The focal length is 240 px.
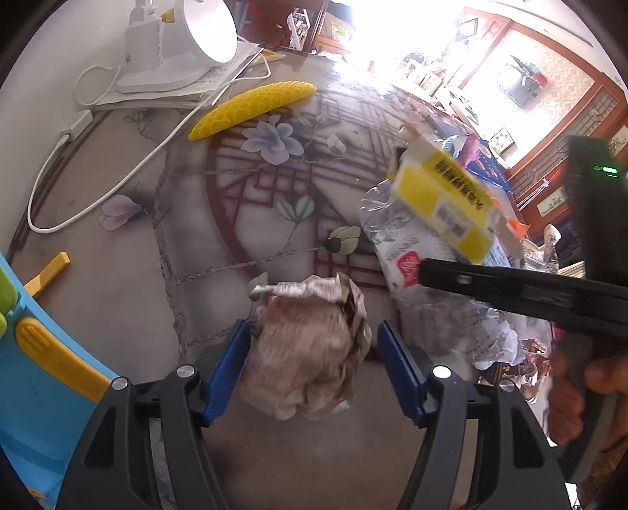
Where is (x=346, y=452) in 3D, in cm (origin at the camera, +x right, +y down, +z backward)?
(2.3, 13.8, -13.7)

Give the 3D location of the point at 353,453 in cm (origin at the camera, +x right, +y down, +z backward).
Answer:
(2.9, 14.0, -13.8)

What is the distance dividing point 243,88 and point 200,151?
16.4 cm

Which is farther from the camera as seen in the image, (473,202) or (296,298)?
(473,202)

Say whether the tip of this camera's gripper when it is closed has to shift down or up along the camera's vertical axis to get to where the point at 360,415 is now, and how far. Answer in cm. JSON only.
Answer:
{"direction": "down", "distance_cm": 7.7}

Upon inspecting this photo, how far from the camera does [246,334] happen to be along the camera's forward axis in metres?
0.107

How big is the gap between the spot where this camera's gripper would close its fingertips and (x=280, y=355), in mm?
31

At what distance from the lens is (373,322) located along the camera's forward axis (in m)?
0.188

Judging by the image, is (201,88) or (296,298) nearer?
(296,298)

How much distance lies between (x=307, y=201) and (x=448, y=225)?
0.125 meters

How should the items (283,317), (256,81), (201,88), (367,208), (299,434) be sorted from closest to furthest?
(283,317)
(299,434)
(367,208)
(201,88)
(256,81)

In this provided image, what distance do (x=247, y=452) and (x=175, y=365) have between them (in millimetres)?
75

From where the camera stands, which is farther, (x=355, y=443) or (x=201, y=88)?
(x=201, y=88)

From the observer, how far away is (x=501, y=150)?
199.8 centimetres

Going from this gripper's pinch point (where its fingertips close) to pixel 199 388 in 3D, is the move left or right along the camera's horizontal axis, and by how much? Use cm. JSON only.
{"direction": "left", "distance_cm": 3.8}

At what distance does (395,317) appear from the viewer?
0.646ft

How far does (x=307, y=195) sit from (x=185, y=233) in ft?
0.374

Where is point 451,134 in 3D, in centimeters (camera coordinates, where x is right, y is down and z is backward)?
(31.9, -30.3, -43.7)

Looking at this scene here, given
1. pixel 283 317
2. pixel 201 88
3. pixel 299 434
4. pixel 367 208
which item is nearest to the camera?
pixel 283 317

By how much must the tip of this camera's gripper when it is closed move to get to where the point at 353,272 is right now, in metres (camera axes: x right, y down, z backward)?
(0.033, -0.028, -0.071)

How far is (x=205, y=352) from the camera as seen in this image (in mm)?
84

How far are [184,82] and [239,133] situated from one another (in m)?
0.134

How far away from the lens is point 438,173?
150mm

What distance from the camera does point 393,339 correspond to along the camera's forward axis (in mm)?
97

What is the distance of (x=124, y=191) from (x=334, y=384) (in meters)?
0.228

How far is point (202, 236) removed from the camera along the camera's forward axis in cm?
17.2

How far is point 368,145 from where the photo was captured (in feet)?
0.969
